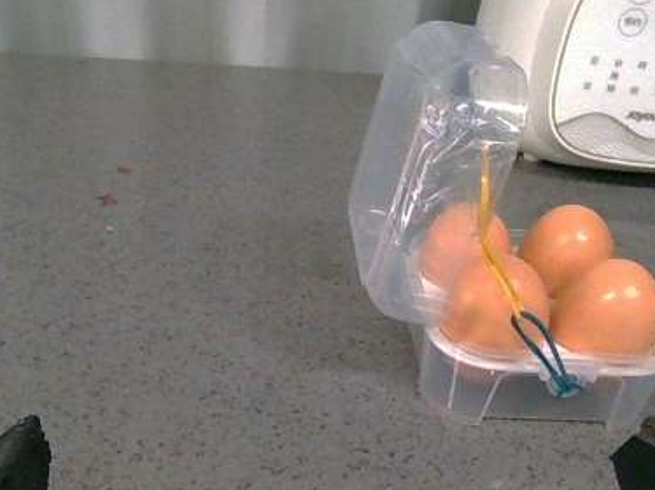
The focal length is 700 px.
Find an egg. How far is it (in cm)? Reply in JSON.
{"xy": [608, 312], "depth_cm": 25.9}
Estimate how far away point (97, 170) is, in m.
0.48
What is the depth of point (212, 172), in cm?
48.6
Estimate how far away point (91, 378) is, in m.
0.29
